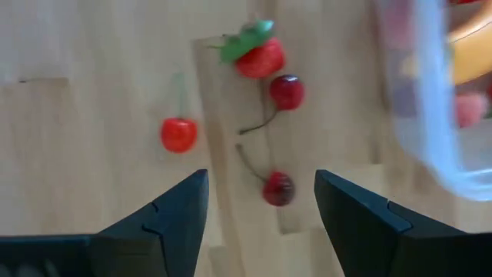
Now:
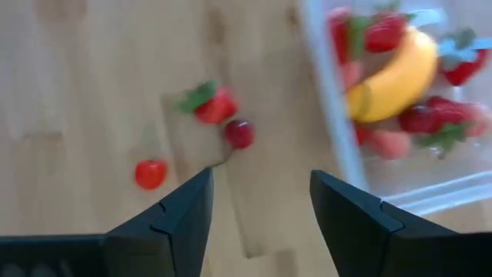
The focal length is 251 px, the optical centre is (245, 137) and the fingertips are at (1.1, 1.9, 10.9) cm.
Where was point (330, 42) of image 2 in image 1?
out of view
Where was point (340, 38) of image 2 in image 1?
out of view
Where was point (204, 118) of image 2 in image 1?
[245, 72]
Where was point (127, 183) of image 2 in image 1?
[150, 143]
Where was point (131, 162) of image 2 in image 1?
[155, 119]
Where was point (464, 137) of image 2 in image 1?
out of view
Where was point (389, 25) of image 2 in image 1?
out of view
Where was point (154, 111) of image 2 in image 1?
[183, 59]
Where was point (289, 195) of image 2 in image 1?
[343, 163]
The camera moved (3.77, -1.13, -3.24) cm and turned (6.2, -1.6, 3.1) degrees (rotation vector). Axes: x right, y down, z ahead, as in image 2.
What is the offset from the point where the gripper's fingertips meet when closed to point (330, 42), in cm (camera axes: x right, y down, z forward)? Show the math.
Same point in image 1: out of view, so can't triangulate
Estimated depth ≈ 17.6 cm
Right of the camera = (x - centre x) × depth / focal length = (330 - 245) × 17.6 / 251 = 6.0 cm
Down from the camera = (y - centre y) × depth / focal length = (42 - 137) × 17.6 / 251 = -6.7 cm
Offset = (right, down, depth) - fingertips = (6.0, -6.7, 17.6) - (1.1, 1.9, 10.9) = (4.9, -8.6, 6.7) cm
Is that point where the fingertips would close? no
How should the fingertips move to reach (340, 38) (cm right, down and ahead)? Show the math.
Same point in image 1: out of view, so can't triangulate
Estimated depth ≈ 17.5 cm
Right of the camera = (x - centre x) × depth / focal length = (340 - 245) × 17.5 / 251 = 6.6 cm
Down from the camera = (y - centre y) × depth / focal length = (38 - 137) × 17.5 / 251 = -6.9 cm
Offset = (right, down, depth) - fingertips = (6.6, -6.9, 17.5) - (1.1, 1.9, 10.9) = (5.5, -8.8, 6.6) cm
Is that point where the fingertips would close? no
